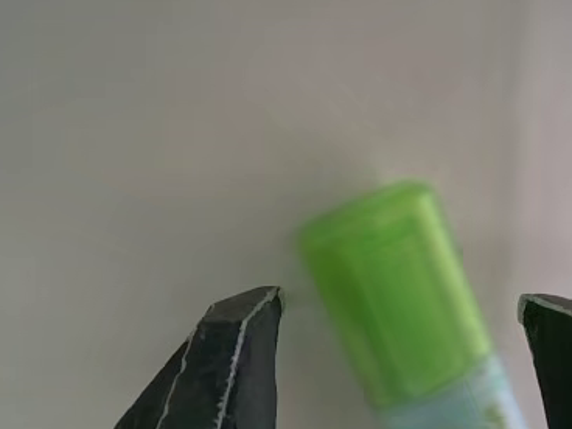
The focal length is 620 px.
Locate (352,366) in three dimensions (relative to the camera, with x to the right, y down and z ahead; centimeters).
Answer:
(1.2, 2.7, 10.7)

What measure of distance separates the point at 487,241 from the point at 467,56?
0.115 feet

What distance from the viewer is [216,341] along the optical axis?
0.076 metres

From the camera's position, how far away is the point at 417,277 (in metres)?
0.101

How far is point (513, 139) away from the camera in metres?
0.115

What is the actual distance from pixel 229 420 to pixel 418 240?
0.161 ft

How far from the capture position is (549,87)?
11.6 centimetres

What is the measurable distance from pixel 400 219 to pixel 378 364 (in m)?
0.025

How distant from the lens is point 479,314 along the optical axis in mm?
114

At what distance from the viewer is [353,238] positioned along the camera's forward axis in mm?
102

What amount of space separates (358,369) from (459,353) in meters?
0.018

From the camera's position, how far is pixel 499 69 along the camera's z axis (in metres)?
0.114

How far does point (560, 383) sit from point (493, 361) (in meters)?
0.020

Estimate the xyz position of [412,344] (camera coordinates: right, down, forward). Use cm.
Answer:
(2.1, 2.2, 10.0)

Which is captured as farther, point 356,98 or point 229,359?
point 356,98

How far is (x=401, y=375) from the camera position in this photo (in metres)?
0.100

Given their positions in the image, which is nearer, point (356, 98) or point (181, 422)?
point (181, 422)

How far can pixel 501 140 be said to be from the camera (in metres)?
0.115

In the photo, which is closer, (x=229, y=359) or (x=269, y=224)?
(x=229, y=359)

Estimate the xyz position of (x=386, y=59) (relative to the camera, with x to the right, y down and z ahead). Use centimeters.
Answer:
(1.8, -2.8, 11.1)

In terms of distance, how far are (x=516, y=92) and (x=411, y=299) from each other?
47 mm
